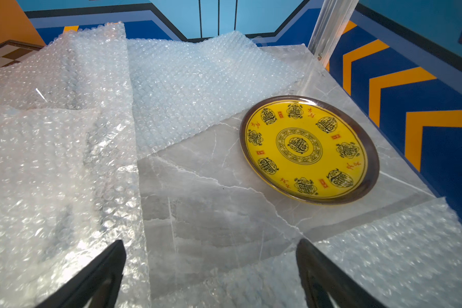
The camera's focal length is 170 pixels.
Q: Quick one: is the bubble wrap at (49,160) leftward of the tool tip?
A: yes
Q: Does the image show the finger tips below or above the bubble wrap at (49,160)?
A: below
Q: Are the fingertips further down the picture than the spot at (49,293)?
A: no
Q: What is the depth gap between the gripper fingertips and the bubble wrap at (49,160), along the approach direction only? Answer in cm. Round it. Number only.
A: 8
